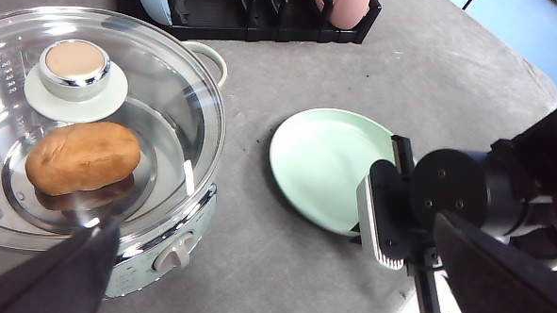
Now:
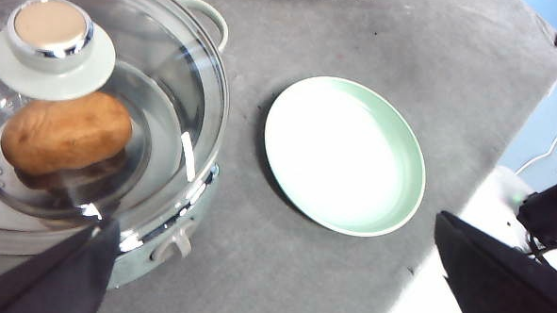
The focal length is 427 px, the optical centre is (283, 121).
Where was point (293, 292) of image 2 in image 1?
[288, 312]
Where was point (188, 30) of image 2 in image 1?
[190, 67]
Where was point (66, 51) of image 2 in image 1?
[86, 81]
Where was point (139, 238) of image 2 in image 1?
[141, 247]
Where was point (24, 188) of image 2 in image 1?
[42, 209]
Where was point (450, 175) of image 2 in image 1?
hidden
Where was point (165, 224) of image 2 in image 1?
[164, 235]
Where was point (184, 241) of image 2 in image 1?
[183, 251]
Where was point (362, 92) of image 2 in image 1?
[354, 128]
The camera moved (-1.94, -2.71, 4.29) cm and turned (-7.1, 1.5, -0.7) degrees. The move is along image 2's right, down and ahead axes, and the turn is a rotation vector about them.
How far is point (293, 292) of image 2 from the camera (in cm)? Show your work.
In image 1: (288, 312)
Lens distortion: small
Without the rotation = (288, 312) rotated by (7.1, -1.5, 0.7) degrees = (275, 252)
Shift in y = 252 - 292 = -40 px
Pixels from centre = 252 - 121 = 131 px
Depth = (focal length * move down - pixels from centre * move ahead) / shift = (427 * (-2.71) - 131 * 4.29) / (-40) = (-1157.17 - 561.99) / (-40) = -1719.16 / (-40) = 43.0 cm
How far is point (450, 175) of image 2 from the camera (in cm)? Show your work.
In image 1: hidden, so can't triangulate
Estimated depth ~ 56.5 cm
